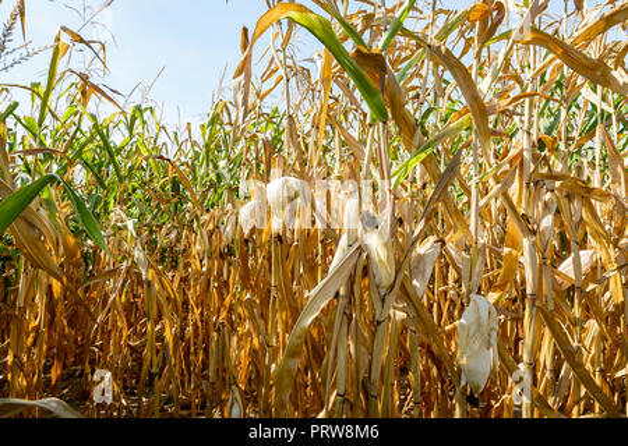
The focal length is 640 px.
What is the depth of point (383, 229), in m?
1.449
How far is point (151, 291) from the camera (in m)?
2.111
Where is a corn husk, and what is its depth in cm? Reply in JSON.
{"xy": [477, 342], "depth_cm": 145.0}
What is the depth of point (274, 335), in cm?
190.6
